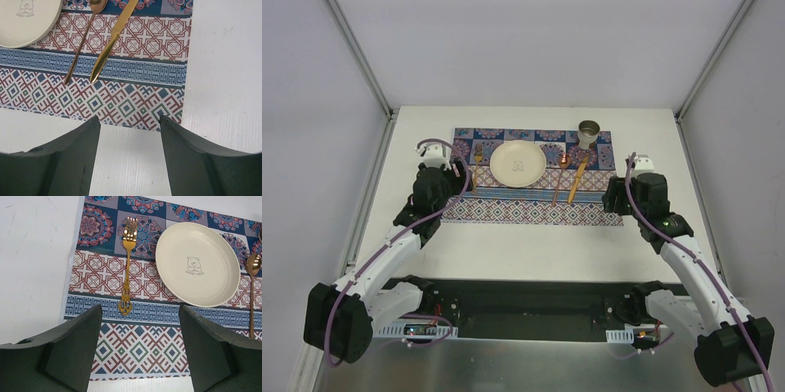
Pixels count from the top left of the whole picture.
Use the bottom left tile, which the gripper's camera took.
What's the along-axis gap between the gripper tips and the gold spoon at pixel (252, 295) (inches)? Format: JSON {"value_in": 6.3}
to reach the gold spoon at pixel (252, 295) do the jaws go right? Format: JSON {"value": true}
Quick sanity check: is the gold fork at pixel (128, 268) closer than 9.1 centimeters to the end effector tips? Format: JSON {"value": false}
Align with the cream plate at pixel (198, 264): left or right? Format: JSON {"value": "right"}
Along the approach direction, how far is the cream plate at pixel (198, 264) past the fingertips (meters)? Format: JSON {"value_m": 0.209}
